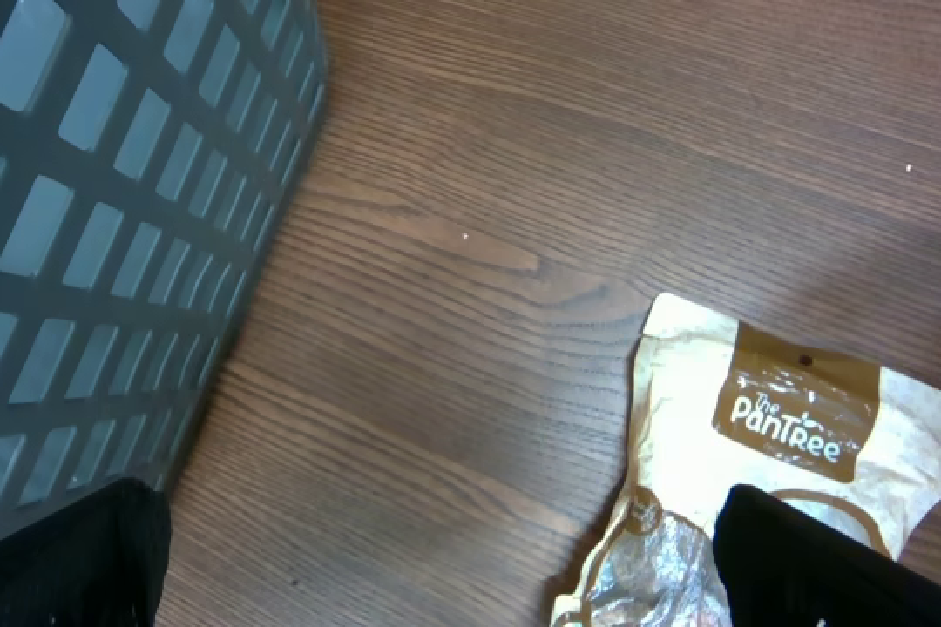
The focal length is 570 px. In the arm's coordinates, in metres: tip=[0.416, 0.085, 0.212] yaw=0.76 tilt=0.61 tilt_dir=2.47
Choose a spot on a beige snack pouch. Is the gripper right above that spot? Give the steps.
Beige snack pouch: pixel (764, 411)
Where the gripper would land: (465, 435)
Gap right in the picture ~ 0.146 m
Gap up in the picture ~ 0.014 m
Picture right, in the arm's axes = (cos(yaw), sin(yaw)) = (cos(0.76), sin(0.76)) = (0.725, 0.689)
Picture up, in the arm's axes = (-sin(yaw), cos(yaw)) = (-0.689, 0.725)
Move = gap right * picture right + gap up * picture up = 0.146 * (0.725, 0.689) + 0.014 * (-0.689, 0.725) = (0.096, 0.111) m
New position = tip + move = (0.416, 0.085) + (0.096, 0.111) = (0.512, 0.196) m
Length of the move = sqrt(0.096**2 + 0.111**2) = 0.147 m
Lined up (within 0.02 m)? 0.147 >= 0.02, so no
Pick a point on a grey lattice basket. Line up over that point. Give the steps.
Grey lattice basket: pixel (93, 124)
Where the gripper would land: (465, 435)
Gap right in the picture ~ -0.093 m
Gap up in the picture ~ 0.091 m
Picture right, in the arm's axes = (cos(yaw), sin(yaw)) = (cos(0.76), sin(0.76)) = (0.725, 0.689)
Picture up, in the arm's axes = (-sin(yaw), cos(yaw)) = (-0.689, 0.725)
Move = gap right * picture right + gap up * picture up = -0.093 * (0.725, 0.689) + 0.091 * (-0.689, 0.725) = (-0.130, 0.002) m
New position = tip + move = (0.416, 0.085) + (-0.130, 0.002) = (0.286, 0.087) m
Length of the move = sqrt((-0.130)**2 + 0.002**2) = 0.130 m
Lined up before moving (within 0.02 m)? 0.130 >= 0.02, so no
